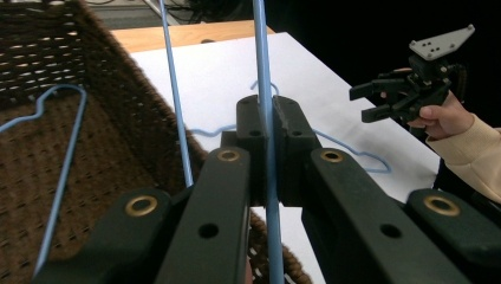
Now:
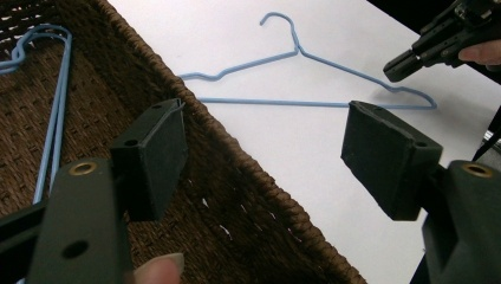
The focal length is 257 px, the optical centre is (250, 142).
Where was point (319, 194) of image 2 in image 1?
[297, 243]
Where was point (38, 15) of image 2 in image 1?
[66, 70]
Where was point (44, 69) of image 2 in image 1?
[64, 116]
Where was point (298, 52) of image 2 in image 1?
hidden
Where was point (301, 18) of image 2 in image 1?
[285, 85]
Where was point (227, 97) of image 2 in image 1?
hidden
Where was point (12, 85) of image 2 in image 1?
[35, 130]
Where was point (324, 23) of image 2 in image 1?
[303, 91]
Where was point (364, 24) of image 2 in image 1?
[335, 94]
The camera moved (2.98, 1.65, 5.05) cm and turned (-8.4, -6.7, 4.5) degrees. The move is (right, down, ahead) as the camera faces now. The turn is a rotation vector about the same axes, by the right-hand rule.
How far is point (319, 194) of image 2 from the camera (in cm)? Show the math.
In image 1: (297, 243)
Lens distortion: small
Corrected for the turn = (297, 243) rotated by (8.4, 6.7, -4.5) degrees = (332, 199)
Parallax in x = 332 - 319 = 13 px
Pixels from centre = 332 - 250 = 82 px
Depth = (focal length * move right - pixels from centre * move ahead) / parallax = (257 * 2.98 - 82 * 5.05) / 13 = (765.86 - 414.1) / 13 = 351.76 / 13 = 27.1 cm
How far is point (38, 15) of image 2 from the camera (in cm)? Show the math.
In image 1: (66, 70)
Lens distortion: small
Corrected for the turn = (66, 70) rotated by (8.4, 6.7, -4.5) degrees = (95, 48)
Parallax in x = 95 - 38 = 57 px
Pixels from centre = 95 - 250 = -155 px
Depth = (focal length * move right - pixels from centre * move ahead) / parallax = (257 * 2.98 - (-155) * 5.05) / 57 = (765.86 - (-782.75)) / 57 = 1548.61 / 57 = 27.2 cm
